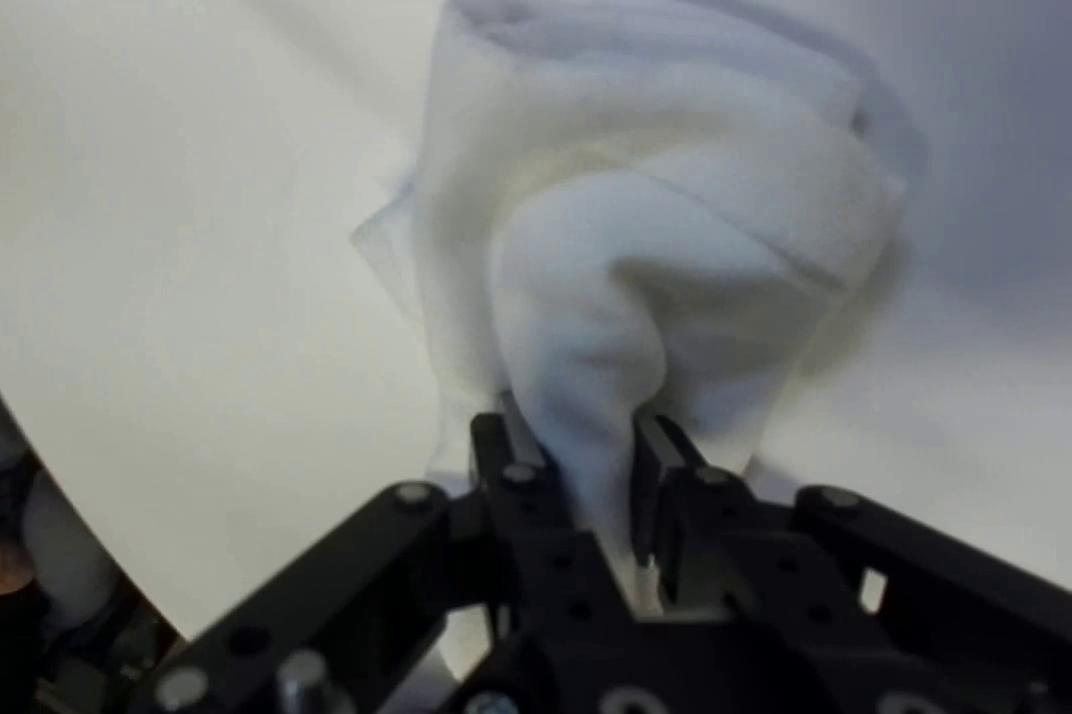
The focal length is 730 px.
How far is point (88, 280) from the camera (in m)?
0.249
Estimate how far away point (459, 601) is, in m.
0.122
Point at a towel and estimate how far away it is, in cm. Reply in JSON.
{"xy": [629, 231], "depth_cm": 14.0}
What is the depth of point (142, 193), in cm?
21.2
